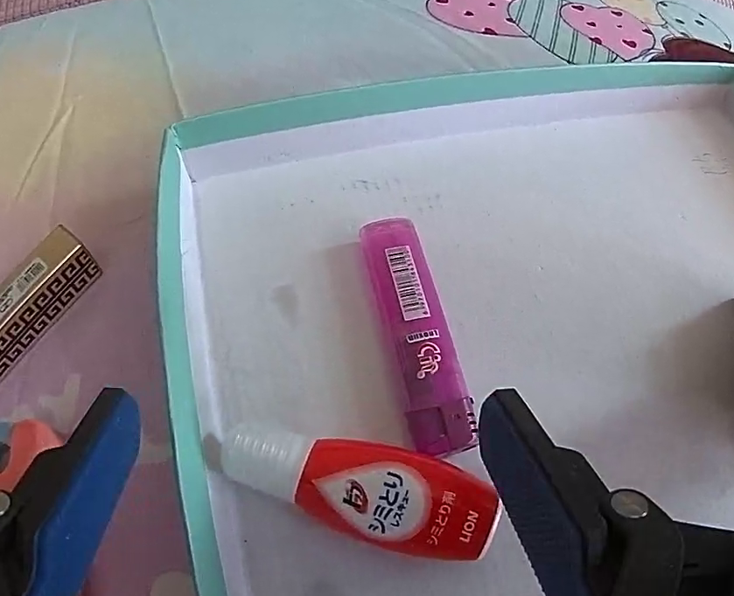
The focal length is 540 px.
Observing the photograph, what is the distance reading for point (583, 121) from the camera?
22.6 centimetres

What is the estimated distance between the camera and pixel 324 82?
0.761 ft

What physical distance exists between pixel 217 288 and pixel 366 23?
17.1 centimetres

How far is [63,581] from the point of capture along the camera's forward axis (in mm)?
66

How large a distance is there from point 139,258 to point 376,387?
10.0 centimetres

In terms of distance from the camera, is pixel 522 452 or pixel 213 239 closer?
pixel 522 452

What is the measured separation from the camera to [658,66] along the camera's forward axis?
0.692 feet

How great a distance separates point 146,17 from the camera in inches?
10.09

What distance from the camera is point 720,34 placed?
0.288 metres

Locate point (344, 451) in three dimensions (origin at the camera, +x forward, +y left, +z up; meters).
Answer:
(0.139, 0.005, -0.041)

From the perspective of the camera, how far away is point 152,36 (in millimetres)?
246

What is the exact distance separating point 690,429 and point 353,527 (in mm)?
123

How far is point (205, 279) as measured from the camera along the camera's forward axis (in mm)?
180

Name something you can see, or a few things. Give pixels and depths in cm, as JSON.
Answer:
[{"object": "teal tray", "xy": [178, 320], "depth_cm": 14.7}, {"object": "pink tube", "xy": [411, 335], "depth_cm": 16.3}]

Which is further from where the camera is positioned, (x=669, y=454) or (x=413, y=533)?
(x=669, y=454)

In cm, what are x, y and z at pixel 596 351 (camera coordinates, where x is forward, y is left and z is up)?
(17.6, -8.1, -2.0)

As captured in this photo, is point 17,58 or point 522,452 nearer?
point 522,452
